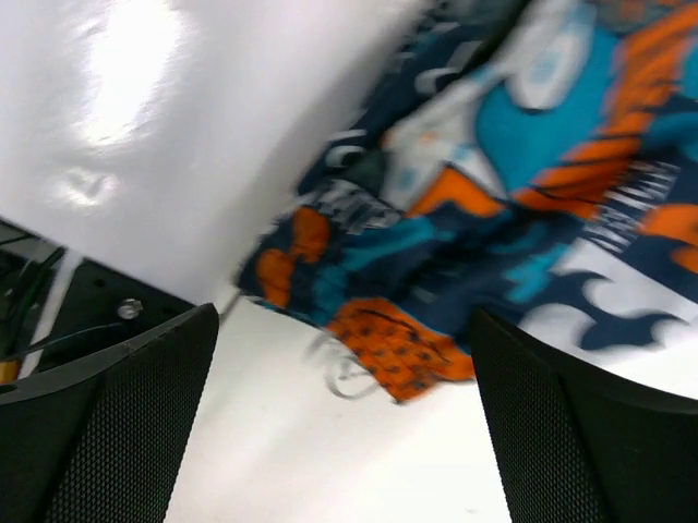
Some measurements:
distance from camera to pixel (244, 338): 11.4 in
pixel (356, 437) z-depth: 14.3 in
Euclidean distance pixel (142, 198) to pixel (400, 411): 9.8 in
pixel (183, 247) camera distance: 9.4 in
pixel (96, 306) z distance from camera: 10.1 in
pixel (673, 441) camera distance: 2.0 in
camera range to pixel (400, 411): 13.7 in
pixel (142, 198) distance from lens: 8.6 in
